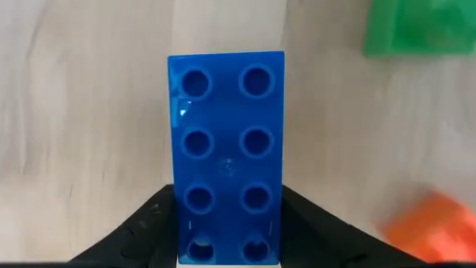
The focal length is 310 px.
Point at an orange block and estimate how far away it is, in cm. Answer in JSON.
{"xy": [437, 232], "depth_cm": 11.9}
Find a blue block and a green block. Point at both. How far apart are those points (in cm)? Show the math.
Blue block: at (225, 85), depth ≈ 8.7 cm
Green block: at (431, 15), depth ≈ 9.3 cm
Difference across the image ≈ 6.8 cm
Depth difference = 9.3 − 8.7 = 0.6 cm
Distance = √(difference across the image² + depth difference²) = √(6.8² + 0.6²) = 6.8 cm
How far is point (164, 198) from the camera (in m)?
0.094
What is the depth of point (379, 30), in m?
0.114
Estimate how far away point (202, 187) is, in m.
0.091
